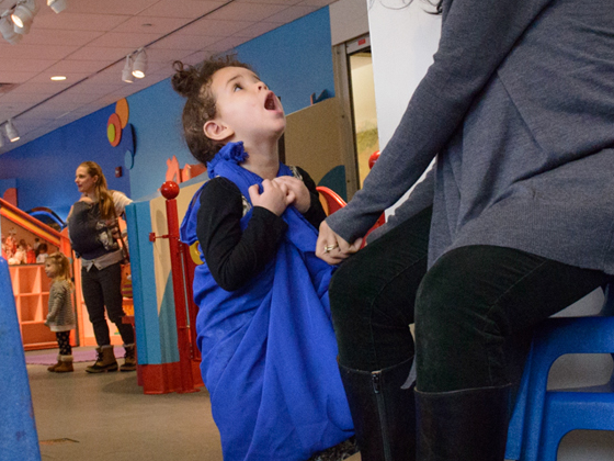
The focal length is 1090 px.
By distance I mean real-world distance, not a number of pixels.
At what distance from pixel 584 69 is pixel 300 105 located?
691 cm

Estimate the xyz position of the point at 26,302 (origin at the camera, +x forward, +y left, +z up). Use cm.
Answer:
(973, 251, -64)

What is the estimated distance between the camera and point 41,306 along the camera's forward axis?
9.75m

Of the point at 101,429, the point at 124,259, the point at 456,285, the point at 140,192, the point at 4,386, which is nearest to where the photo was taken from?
the point at 4,386

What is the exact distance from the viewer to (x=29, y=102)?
11.2m

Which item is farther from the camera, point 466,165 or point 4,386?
point 466,165

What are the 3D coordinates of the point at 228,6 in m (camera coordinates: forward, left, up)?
(7.78, 0.57, 1.63)

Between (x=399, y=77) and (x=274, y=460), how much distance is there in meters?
0.88

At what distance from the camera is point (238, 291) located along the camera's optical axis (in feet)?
6.02

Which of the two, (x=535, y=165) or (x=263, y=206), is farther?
(x=263, y=206)

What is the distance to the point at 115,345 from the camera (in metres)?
9.85

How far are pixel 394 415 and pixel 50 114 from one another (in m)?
10.9

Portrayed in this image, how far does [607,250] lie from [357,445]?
1.83 feet

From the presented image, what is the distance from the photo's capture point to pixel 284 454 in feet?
5.73

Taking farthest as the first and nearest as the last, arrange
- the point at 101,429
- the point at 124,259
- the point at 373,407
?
the point at 124,259 > the point at 101,429 > the point at 373,407

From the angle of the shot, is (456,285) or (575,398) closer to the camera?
(456,285)

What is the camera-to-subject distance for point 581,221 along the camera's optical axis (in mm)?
1415

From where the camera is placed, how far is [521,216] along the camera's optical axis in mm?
1443

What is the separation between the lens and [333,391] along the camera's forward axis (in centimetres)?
180

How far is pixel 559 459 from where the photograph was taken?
2.09 m

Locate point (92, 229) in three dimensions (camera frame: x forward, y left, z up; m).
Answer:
(6.63, 1.31, 0.01)

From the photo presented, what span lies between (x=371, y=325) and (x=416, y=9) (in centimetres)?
80

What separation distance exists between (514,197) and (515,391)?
396 mm
